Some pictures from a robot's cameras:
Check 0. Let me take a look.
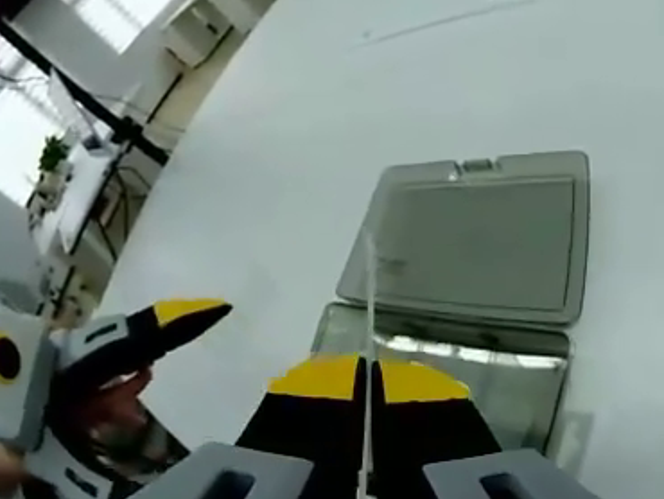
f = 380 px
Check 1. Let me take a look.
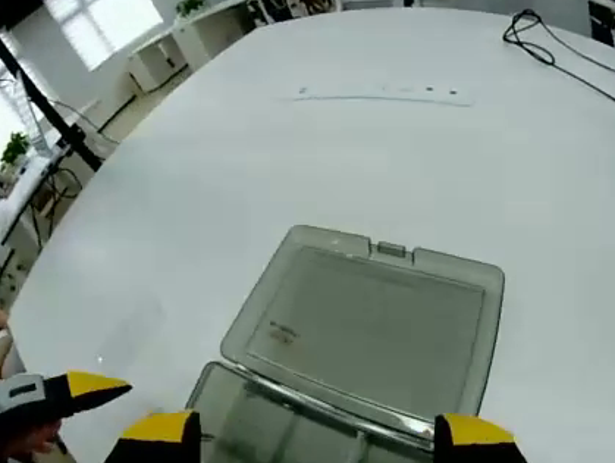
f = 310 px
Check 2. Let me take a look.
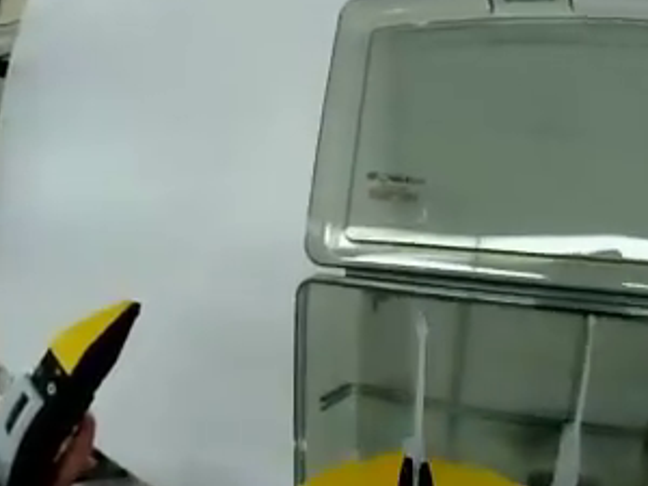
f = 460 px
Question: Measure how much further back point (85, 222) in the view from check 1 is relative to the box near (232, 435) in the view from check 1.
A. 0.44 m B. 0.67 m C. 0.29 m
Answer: C

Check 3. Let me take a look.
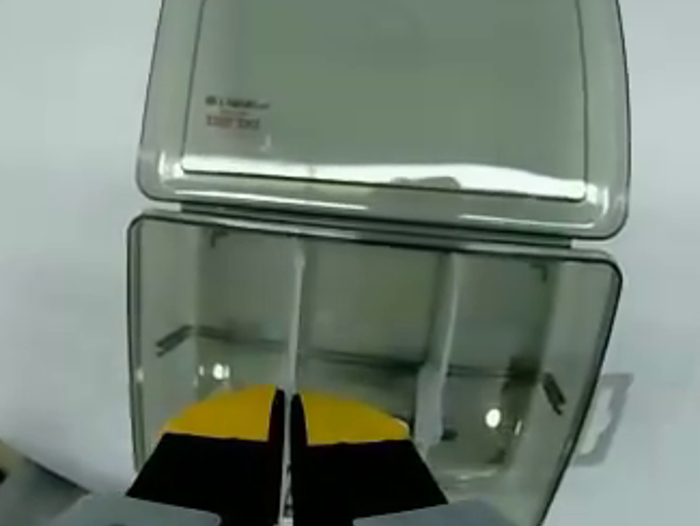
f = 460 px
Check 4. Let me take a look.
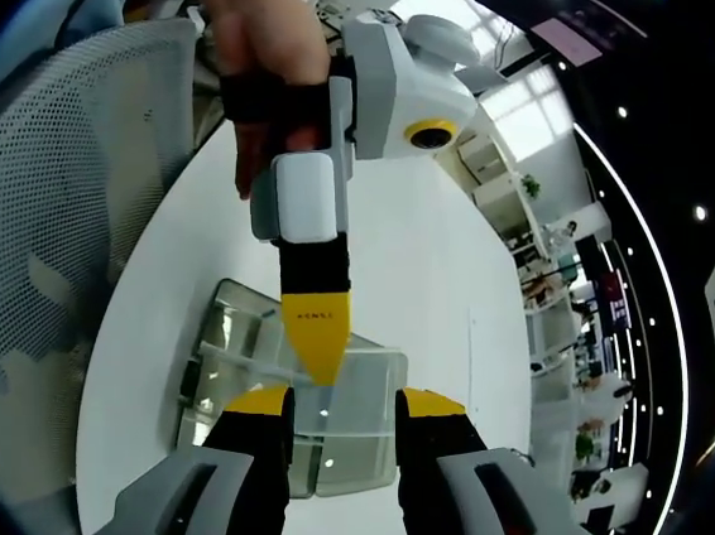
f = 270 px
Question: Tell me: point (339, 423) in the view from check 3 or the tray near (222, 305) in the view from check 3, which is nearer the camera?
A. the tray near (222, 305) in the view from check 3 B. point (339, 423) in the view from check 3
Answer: B

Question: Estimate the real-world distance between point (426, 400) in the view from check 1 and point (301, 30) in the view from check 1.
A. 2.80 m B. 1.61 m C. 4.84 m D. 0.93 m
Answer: D

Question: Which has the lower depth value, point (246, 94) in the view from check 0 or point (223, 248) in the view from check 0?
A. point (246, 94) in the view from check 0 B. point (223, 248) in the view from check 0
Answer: B

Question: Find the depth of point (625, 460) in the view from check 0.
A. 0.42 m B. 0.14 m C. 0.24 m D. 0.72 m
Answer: B

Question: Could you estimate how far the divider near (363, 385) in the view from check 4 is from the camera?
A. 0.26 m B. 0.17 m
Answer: A

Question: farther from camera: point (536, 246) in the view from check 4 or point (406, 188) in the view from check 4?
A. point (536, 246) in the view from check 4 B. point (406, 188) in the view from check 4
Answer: A

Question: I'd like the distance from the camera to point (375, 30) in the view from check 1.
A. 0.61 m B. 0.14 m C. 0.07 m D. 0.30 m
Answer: A

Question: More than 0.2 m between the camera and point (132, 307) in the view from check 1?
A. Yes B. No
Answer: A

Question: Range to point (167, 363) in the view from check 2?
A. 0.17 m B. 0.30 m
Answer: B

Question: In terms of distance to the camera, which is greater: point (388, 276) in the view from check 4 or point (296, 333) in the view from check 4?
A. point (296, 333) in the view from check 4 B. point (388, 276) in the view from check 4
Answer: B

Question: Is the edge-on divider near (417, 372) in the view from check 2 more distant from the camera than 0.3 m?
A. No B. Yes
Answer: A

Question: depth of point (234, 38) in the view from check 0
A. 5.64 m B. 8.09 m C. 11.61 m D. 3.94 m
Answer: D

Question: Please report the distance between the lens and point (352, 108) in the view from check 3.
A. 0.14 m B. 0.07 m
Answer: A

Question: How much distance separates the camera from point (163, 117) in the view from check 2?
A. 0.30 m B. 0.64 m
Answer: A

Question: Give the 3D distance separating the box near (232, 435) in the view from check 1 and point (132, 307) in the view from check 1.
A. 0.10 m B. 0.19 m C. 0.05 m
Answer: B

